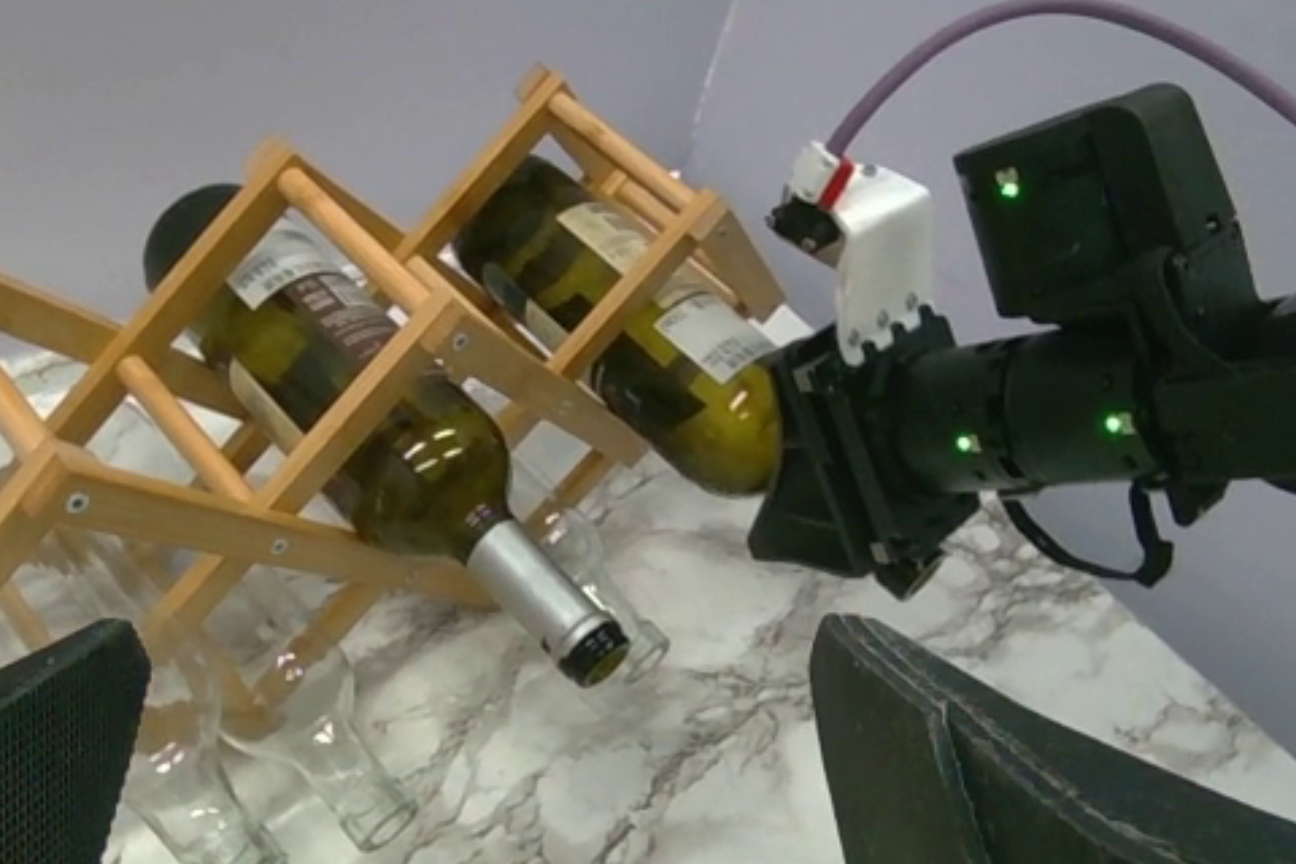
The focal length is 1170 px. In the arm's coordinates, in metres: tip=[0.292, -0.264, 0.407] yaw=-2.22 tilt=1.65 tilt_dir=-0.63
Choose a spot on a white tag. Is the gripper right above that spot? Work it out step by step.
White tag: pixel (700, 325)
Going straight down, the gripper lands: below the picture
Error right in the picture ≈ 0.129 m
Error up in the picture ≈ 0.341 m
Picture right, in the arm's axes = (cos(yaw), sin(yaw)) = (cos(-2.22), sin(-2.22)) = (-0.605, -0.797)
Picture up, in the arm's axes = (-sin(yaw), cos(yaw)) = (0.797, -0.605)
Move = error right × picture right + error up × picture up = 0.129 × (-0.605, -0.797) + 0.341 × (0.797, -0.605) = (0.194, -0.309) m
Target = tip + move = (0.292, -0.264) + (0.194, -0.309) = (0.486, -0.573) m
Length of the move = √(0.194² + (-0.309)²) = 0.365 m
Lined up (within 0.02 m)? 0.365 ≥ 0.02, so no
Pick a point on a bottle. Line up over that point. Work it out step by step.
Bottle: pixel (549, 244)
Going straight down, the gripper lands: below the picture
Error right in the picture ≈ 0.060 m
Error up in the picture ≈ 0.394 m
Picture right, in the arm's axes = (cos(yaw), sin(yaw)) = (cos(-2.22), sin(-2.22)) = (-0.605, -0.797)
Picture up, in the arm's axes = (-sin(yaw), cos(yaw)) = (0.797, -0.605)
Move = error right × picture right + error up × picture up = 0.060 × (-0.605, -0.797) + 0.394 × (0.797, -0.605) = (0.278, -0.286) m
Target = tip + move = (0.292, -0.264) + (0.278, -0.286) = (0.570, -0.550) m
Length of the move = √(0.278² + (-0.286)²) = 0.399 m
Lined up before moving (within 0.02 m)? 0.399 ≥ 0.02, so no
